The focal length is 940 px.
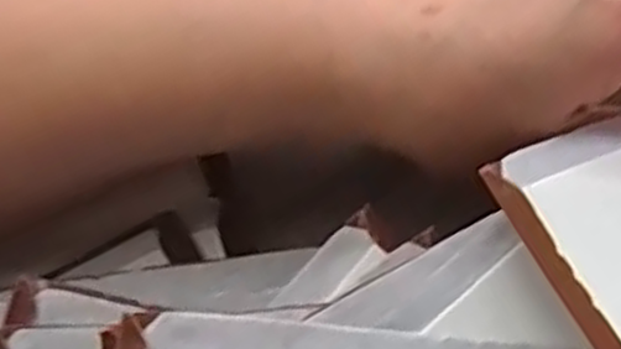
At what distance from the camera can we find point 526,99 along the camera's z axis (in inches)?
9.85

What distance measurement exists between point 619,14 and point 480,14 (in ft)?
0.125

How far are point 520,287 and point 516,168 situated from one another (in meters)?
0.031

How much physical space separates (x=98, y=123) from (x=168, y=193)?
1.75 inches

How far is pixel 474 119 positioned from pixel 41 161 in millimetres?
117

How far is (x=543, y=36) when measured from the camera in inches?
9.61

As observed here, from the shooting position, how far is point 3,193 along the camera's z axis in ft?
0.893

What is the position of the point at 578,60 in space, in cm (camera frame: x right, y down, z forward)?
(7.2, -3.1, 24.6)

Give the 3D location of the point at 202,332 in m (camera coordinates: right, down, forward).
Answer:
(-0.025, 0.037, 0.229)

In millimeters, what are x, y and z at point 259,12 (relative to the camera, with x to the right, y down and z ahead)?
(-13, -42, 246)

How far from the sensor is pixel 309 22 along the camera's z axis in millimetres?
247

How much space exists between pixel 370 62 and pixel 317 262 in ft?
0.185

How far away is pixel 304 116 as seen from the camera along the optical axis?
254 millimetres

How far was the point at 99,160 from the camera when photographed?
0.268 meters

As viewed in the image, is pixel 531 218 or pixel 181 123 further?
pixel 181 123

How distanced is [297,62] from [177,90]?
3.2cm

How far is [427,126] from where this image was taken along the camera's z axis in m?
0.253

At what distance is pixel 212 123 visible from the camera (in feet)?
0.844

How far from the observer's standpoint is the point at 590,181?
245 millimetres
